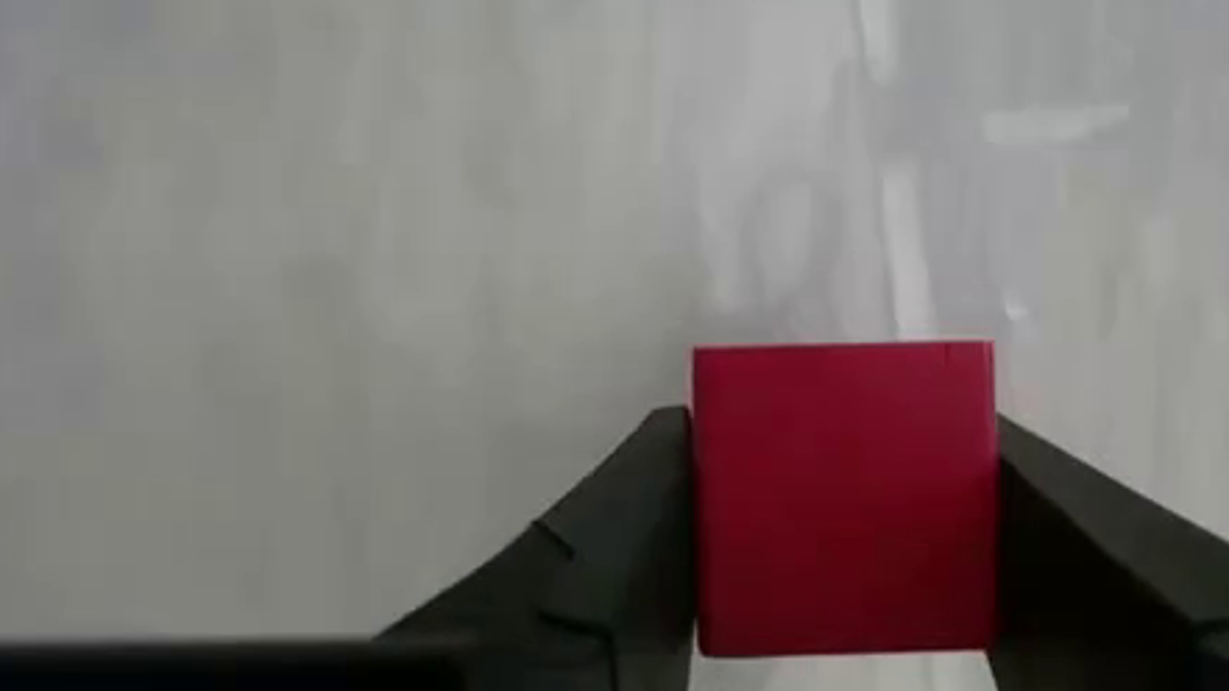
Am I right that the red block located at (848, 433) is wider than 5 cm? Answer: No.
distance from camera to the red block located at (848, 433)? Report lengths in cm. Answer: Approximately 8.7 cm.
